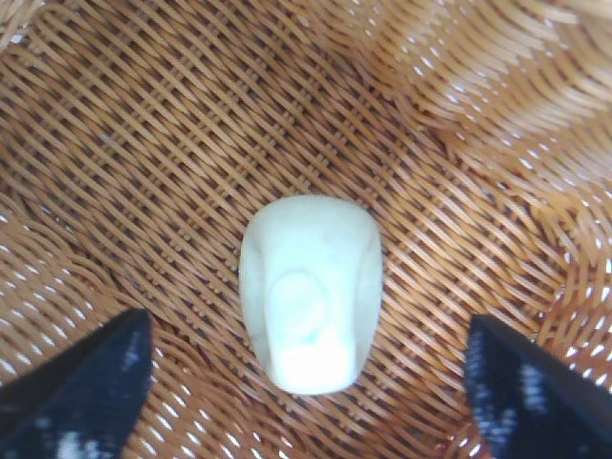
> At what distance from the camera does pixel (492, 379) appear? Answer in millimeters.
107
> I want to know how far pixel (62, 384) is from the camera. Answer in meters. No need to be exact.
0.08
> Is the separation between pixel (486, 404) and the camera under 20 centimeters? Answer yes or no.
Yes
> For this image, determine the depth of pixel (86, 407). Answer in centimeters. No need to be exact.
9
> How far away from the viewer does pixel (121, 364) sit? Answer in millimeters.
103
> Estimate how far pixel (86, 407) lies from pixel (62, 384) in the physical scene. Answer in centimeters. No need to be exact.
1
